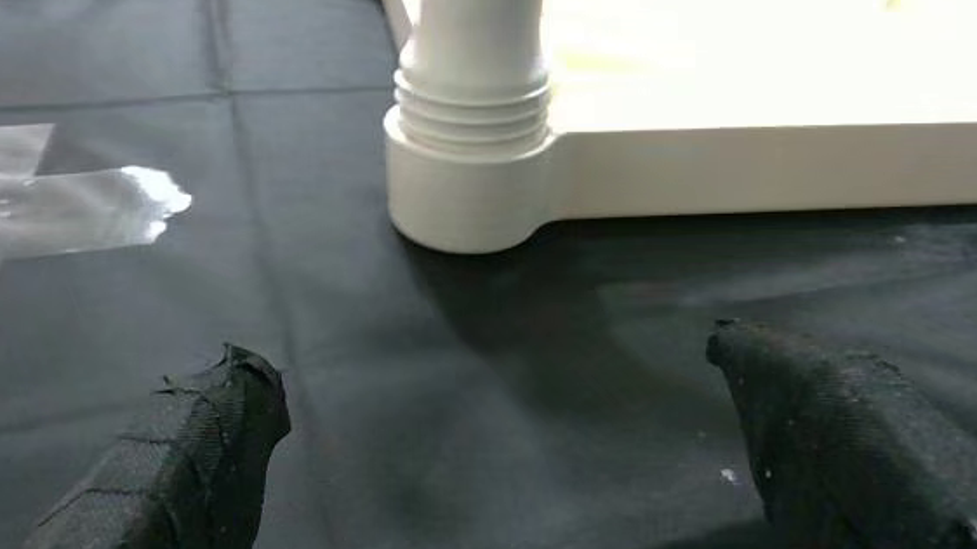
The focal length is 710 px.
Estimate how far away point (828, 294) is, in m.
0.229
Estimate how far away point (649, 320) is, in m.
0.213
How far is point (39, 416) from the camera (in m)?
0.170
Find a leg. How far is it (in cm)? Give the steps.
Location: (468, 141)
Edges: (402, 62), (543, 62)
Size in the image = 543 − 402 = 141 px
Physical size ≈ 4.1 cm
Distance = focal length × physical size ÷ size in the image = 710 × 4.1 ÷ 141 = 20.6 cm
